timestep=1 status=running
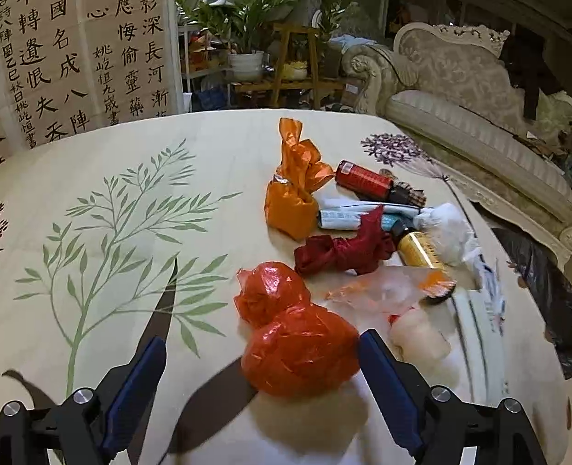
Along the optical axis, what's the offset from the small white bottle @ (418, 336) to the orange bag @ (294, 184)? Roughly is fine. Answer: 7 centimetres
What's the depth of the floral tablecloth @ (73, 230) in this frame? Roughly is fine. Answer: 20 centimetres
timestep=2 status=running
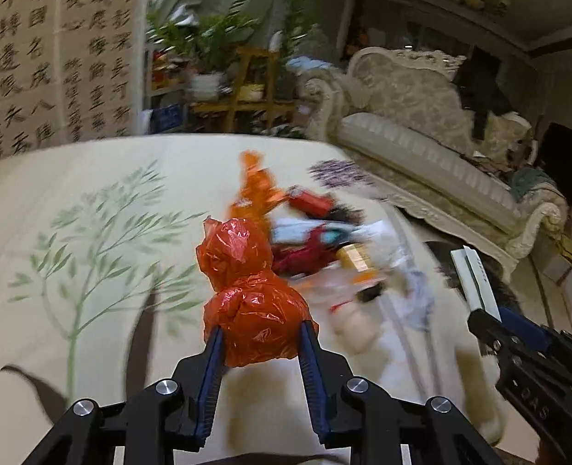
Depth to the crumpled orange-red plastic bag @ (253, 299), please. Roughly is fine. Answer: 11 centimetres
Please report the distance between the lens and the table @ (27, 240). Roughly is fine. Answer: 20 centimetres
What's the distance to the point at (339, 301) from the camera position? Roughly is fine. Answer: 21 centimetres
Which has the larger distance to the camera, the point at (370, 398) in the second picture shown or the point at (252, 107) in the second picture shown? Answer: the point at (252, 107) in the second picture shown
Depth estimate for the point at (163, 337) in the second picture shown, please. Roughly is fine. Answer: 17 centimetres
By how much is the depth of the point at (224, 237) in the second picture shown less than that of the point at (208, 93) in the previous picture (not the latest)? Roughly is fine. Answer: 116 centimetres
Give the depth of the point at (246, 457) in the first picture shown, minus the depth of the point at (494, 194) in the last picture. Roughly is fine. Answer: -120 centimetres
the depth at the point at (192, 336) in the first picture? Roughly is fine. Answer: 14 centimetres
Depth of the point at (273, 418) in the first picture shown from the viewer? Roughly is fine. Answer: 11 centimetres
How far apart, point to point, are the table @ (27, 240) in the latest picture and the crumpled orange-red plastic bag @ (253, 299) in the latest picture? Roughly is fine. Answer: 26 centimetres
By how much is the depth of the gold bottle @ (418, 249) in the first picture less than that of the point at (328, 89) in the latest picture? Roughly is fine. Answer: 134 centimetres
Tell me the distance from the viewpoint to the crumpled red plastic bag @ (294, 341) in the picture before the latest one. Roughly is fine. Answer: 11 centimetres
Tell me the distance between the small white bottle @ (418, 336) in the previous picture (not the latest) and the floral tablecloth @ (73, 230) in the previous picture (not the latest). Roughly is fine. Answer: 27 centimetres
